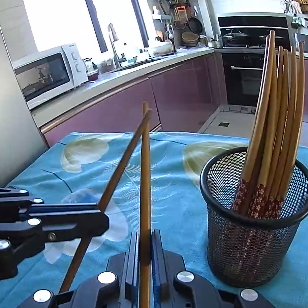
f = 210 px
The depth at pixel x=10, y=255 is 0.07 metres.
The distance separating pixel x=278, y=35 and pixel x=59, y=90 is roughly 2.33 metres.
Of pixel x=227, y=142 and the holder seen at x=256, y=223, the one sitting further away is pixel x=227, y=142.
